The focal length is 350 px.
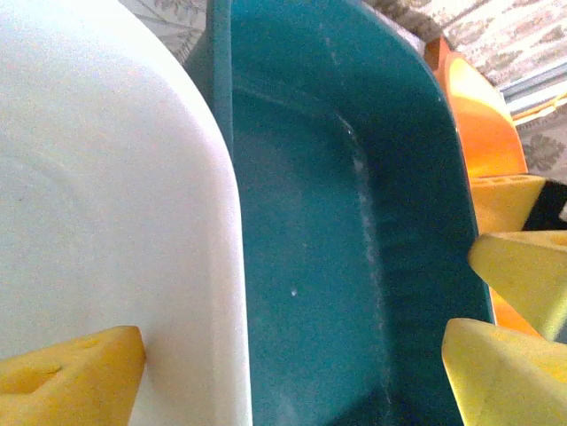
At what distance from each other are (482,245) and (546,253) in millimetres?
23

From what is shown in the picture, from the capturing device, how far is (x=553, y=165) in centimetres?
61.5

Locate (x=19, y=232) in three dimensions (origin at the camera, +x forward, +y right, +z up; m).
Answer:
(0.102, -0.080, -0.005)

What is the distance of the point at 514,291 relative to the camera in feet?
0.424

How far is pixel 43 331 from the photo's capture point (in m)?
0.101

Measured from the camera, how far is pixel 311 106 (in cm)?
21.1

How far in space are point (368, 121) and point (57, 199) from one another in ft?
0.538

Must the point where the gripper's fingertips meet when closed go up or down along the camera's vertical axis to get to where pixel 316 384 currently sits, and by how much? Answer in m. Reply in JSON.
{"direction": "down", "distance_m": 0.051}

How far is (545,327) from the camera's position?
0.396 ft

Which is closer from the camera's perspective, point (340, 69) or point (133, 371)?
point (133, 371)

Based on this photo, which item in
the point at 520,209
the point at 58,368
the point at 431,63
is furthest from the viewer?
the point at 431,63

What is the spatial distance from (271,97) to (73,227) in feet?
0.402

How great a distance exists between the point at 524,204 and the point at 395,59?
0.387ft

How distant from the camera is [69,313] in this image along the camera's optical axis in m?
0.107

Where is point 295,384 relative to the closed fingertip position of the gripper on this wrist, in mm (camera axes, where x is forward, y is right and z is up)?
(70, 2, -47)

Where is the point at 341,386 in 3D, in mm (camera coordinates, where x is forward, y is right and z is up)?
(181, 29, -91)

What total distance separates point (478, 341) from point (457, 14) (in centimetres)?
42.7

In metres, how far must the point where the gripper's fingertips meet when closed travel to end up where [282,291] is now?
0.078

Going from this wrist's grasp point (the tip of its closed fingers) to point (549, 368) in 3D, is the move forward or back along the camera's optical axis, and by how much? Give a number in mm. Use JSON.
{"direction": "back", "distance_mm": 24}

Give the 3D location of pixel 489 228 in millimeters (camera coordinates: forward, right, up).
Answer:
(216, 128, -9)

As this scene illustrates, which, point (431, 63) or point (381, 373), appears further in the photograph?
point (431, 63)

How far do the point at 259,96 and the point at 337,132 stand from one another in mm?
58

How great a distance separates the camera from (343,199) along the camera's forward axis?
0.213 m

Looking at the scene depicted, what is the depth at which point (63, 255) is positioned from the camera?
0.355ft

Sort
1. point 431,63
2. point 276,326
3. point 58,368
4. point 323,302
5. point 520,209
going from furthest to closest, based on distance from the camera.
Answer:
point 431,63
point 520,209
point 323,302
point 276,326
point 58,368

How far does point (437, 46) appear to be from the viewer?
38.5 cm
